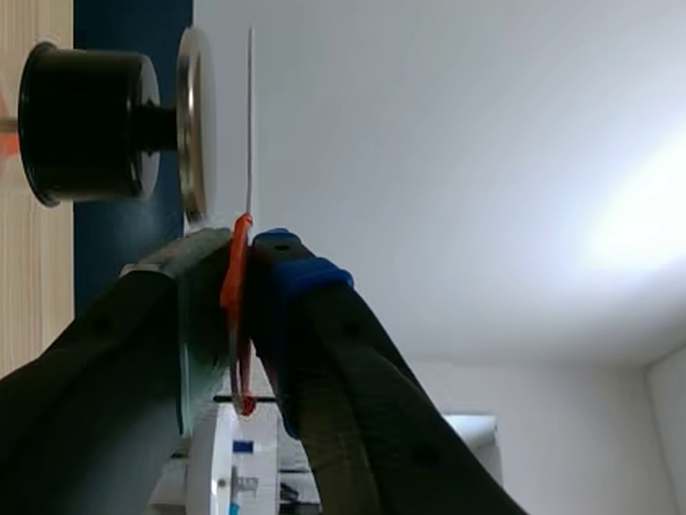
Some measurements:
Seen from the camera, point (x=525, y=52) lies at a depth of 115.5 cm.
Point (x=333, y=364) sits 8.5 cm from the camera.
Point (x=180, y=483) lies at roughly 222.7 cm from the camera.
